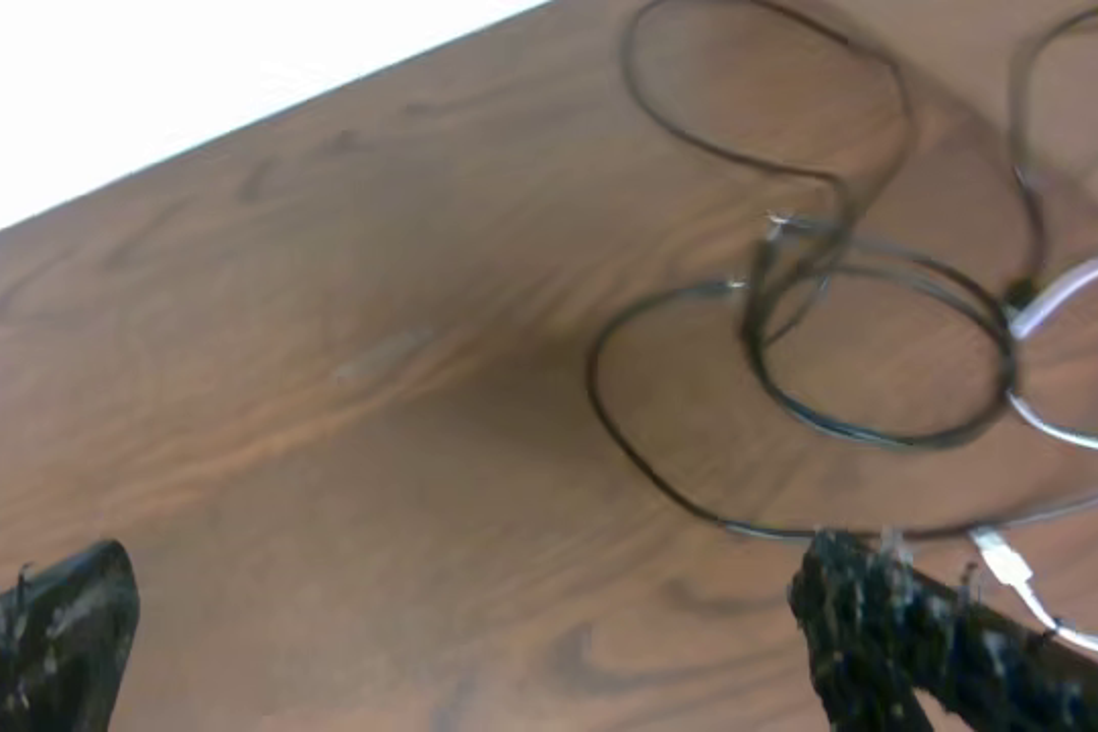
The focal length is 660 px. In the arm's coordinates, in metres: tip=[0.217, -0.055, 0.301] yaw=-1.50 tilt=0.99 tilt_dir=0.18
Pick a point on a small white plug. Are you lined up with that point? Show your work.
Small white plug: pixel (1011, 560)
Spot straight below the gripper: (545, 726)
Offset right in the picture ≈ 0.260 m
Offset up in the picture ≈ 0.080 m
Picture right, in the arm's axes = (cos(yaw), sin(yaw)) = (cos(-1.50), sin(-1.50)) = (0.071, -0.997)
Picture up, in the arm's axes = (-sin(yaw), cos(yaw)) = (0.997, 0.071)
Move = offset right * picture right + offset up * picture up = 0.260 * (0.071, -0.997) + 0.080 * (0.997, 0.071) = (0.098, -0.254) m
Target = tip + move = (0.217, -0.055) + (0.098, -0.254) = (0.315, -0.309) m
Distance to move = sqrt(0.098^2 + (-0.254)^2) = 0.272 m
Lined up (within 0.02 m)? 0.272 >= 0.02, so no
